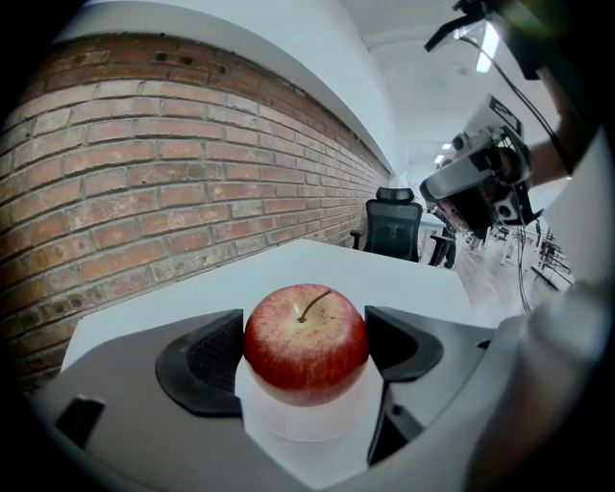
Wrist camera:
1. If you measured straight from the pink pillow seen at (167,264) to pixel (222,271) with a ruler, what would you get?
This photo doesn't show any pink pillow.
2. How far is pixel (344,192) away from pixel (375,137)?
around 597 mm
